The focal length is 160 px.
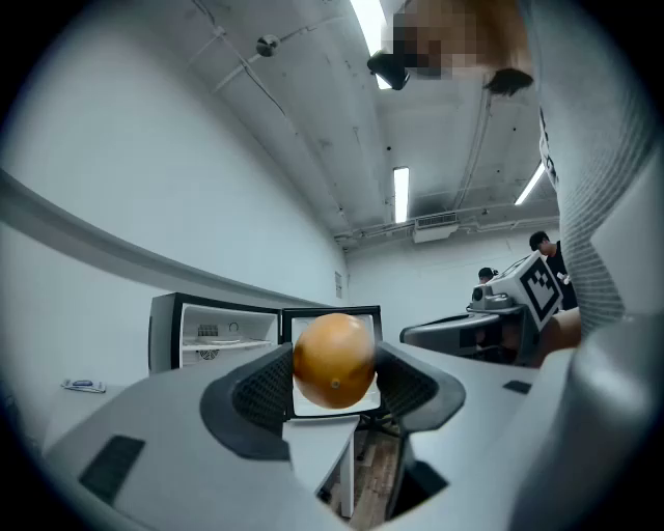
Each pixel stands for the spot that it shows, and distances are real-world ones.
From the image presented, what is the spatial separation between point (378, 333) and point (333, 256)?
300.1 centimetres

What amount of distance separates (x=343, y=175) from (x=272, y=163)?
1.218m

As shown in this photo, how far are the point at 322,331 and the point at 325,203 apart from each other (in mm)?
3035

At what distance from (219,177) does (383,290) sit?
3.725 meters

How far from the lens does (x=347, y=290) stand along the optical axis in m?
3.936

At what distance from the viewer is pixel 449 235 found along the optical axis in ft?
11.278

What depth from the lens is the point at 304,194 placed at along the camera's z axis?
2.627 metres

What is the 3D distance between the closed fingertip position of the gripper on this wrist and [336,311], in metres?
0.543

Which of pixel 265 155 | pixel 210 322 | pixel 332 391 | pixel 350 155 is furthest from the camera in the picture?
pixel 350 155

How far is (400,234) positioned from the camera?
12.819 ft

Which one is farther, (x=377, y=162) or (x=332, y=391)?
(x=377, y=162)

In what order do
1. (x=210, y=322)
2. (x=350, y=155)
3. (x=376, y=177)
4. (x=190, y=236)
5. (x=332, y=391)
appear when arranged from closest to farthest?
(x=332, y=391) → (x=210, y=322) → (x=190, y=236) → (x=350, y=155) → (x=376, y=177)

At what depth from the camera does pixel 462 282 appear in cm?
302.8

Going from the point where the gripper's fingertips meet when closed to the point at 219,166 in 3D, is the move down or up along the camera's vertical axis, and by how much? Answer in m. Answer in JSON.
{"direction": "up", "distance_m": 0.966}

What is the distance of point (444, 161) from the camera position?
6.944 ft

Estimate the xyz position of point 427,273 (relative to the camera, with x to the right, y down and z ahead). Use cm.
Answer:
(231.0, 19.9, 341.1)

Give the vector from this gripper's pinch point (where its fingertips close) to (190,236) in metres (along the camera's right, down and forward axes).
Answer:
(-1.007, -0.252, 0.771)

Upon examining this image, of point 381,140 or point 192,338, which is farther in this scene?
point 381,140

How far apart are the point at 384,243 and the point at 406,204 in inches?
69.95

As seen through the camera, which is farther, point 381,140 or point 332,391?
point 381,140

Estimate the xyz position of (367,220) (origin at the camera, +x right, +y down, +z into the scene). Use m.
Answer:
(0.860, -1.061, 3.588)

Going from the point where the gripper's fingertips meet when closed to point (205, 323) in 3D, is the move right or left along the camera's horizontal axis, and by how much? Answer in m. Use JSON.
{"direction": "left", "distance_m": 0.517}

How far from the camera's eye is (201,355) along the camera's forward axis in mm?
453

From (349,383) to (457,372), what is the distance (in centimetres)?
5.9

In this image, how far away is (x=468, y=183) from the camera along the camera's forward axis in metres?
2.296

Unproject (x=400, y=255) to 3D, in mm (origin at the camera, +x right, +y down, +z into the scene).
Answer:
(1771, -239, 3799)

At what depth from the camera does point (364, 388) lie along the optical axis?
0.083 metres
